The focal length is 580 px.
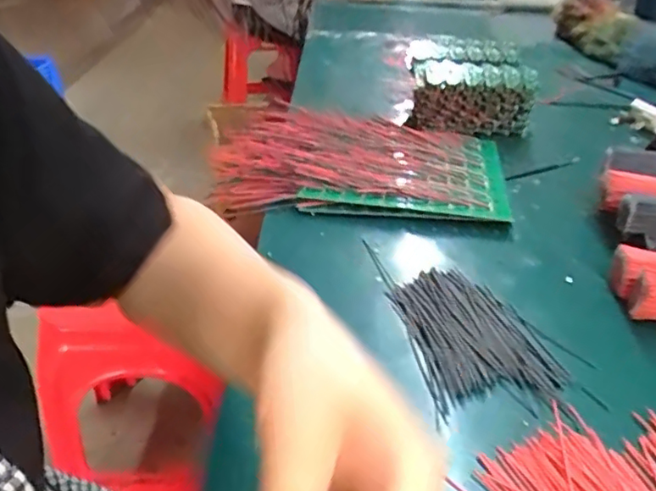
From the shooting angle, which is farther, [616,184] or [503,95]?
[503,95]

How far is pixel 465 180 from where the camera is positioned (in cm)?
60.9

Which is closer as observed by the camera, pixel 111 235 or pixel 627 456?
pixel 111 235

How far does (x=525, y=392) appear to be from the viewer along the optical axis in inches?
15.43

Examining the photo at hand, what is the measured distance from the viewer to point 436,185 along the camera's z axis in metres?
0.601

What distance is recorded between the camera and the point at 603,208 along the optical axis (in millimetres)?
573

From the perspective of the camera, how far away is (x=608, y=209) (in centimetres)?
56.2

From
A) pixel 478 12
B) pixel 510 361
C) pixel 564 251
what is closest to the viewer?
pixel 510 361

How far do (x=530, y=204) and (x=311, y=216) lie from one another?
0.754 ft

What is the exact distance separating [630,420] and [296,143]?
420mm

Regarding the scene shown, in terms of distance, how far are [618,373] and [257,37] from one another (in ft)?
6.095

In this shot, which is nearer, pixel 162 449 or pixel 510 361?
pixel 510 361

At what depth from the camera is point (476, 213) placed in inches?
22.35

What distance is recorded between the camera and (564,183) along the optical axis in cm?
67.5

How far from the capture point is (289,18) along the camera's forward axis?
1.849m

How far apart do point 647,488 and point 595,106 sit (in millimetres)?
655

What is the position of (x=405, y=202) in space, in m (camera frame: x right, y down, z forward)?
(0.075, -0.041, 0.565)

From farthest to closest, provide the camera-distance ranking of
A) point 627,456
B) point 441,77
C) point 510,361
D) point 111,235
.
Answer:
point 441,77
point 510,361
point 627,456
point 111,235

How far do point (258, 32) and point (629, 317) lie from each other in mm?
1799

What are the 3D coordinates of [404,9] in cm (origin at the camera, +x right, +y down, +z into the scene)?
(17.9, -55.1, 136.3)

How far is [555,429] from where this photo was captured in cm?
36.3

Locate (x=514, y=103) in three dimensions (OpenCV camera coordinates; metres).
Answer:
(0.230, -0.175, 0.718)

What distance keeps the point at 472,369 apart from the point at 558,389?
0.058 metres
